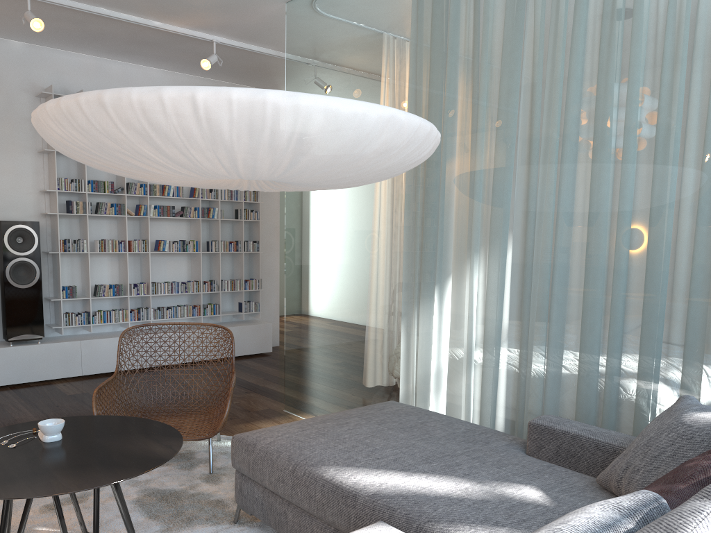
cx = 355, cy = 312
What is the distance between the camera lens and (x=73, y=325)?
5.33 meters

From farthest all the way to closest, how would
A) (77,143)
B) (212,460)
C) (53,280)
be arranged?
(53,280) > (212,460) > (77,143)

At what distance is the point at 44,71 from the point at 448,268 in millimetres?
4116

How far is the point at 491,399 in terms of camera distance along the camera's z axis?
299 cm

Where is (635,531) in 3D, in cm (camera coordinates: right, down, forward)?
(46, 36, 101)

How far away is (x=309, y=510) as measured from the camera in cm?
221

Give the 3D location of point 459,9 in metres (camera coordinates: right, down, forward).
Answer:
(0.50, -1.47, 2.98)

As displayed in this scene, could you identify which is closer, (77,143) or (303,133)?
(303,133)

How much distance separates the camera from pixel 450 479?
2.08 m

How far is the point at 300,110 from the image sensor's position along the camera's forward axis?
1686 mm

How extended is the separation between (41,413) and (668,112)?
4124 mm

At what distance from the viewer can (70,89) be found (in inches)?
209

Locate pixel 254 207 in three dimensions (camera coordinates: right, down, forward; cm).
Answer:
(-106, -110, 647)

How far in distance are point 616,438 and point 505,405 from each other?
2.55ft

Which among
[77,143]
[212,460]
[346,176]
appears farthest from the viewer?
[212,460]

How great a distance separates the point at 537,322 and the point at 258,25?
3.18 m

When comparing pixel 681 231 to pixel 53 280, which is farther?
pixel 53 280

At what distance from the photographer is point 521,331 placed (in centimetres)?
283

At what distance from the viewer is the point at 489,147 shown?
2.90m

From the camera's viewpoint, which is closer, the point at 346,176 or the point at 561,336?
the point at 346,176

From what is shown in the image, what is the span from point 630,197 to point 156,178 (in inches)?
70.9

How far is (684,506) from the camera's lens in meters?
0.98

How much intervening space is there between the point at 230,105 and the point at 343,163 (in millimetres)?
446
